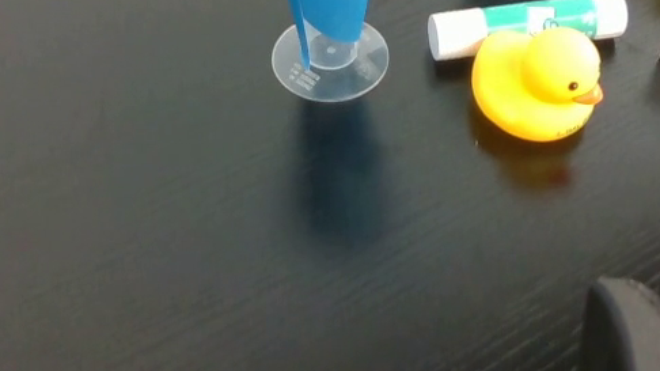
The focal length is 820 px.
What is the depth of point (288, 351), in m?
0.282
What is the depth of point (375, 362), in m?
0.279
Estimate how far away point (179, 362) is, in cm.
28.0
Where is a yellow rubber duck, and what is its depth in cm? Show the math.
Position in the image: (535, 83)
Opposite edges: (473, 90), (598, 81)
Size in the image = √((598 - 473)² + (90 - 81)²) = 125 px
Physical size ≈ 5.0 cm
Distance from the camera = focal length × physical size / size in the image = 820 × 5.0 / 125 = 32.8 cm
